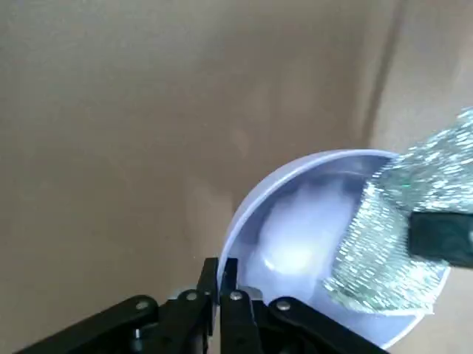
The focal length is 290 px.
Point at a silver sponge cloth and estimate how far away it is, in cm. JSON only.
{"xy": [375, 279], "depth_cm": 14.3}
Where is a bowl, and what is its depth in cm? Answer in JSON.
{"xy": [286, 228], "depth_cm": 16.6}
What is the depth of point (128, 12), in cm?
15.6
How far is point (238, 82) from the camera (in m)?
0.18
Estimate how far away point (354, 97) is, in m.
0.19
